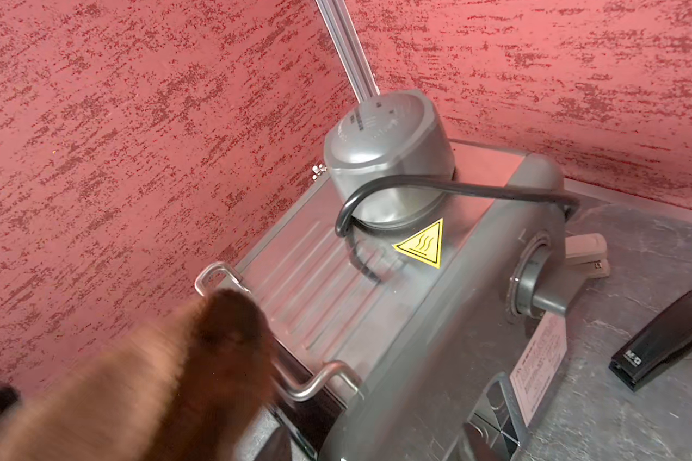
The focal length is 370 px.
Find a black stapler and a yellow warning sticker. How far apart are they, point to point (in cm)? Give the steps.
Black stapler: at (680, 328), depth ≈ 33.8 cm
Yellow warning sticker: at (419, 246), depth ≈ 20.7 cm
Difference across the image ≈ 27.0 cm
Depth difference = 33.8 − 20.7 = 13.1 cm
Straight-line distance = √(difference across the image² + depth difference²) = √(27.0² + 13.1²) = 30.0 cm
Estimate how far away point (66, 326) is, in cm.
57.4
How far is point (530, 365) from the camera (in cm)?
27.7
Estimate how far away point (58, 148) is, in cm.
49.7
